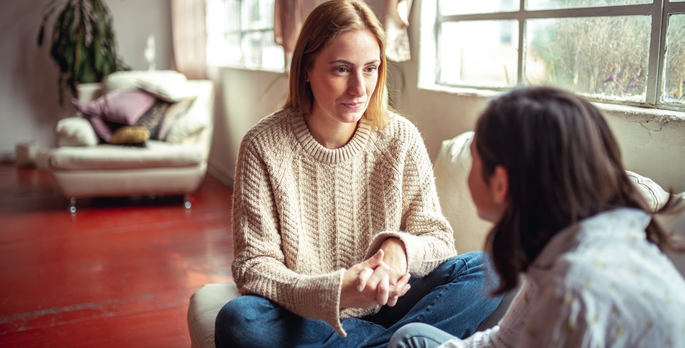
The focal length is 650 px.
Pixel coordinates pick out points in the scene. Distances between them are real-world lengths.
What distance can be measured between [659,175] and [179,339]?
5.53 ft

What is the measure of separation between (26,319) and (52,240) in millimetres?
1139

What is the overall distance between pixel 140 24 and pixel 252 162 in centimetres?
517

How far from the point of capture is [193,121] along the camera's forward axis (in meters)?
4.52

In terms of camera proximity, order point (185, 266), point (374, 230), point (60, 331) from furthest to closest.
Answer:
point (185, 266)
point (60, 331)
point (374, 230)

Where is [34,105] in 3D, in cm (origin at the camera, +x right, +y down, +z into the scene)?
(-293, -65, 621)

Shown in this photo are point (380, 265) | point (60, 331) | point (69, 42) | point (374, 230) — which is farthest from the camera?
point (69, 42)

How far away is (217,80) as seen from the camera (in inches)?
218

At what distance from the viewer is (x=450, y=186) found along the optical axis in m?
2.02

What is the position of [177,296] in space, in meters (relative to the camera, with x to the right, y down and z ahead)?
(-0.71, 0.53, 2.79)

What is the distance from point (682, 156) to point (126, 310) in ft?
6.86

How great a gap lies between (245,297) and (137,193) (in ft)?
10.2

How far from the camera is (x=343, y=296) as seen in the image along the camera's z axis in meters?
1.43

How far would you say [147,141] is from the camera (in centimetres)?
451

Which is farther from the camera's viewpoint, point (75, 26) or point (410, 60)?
point (75, 26)

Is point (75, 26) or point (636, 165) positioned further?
point (75, 26)

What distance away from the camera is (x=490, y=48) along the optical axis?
7.98ft

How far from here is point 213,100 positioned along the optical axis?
16.5ft

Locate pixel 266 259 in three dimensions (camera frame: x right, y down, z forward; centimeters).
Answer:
(-18, 21, 159)

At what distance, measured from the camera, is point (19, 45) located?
608cm

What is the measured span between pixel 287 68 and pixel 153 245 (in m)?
1.21

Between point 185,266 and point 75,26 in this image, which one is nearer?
point 185,266

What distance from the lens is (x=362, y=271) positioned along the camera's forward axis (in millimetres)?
1430
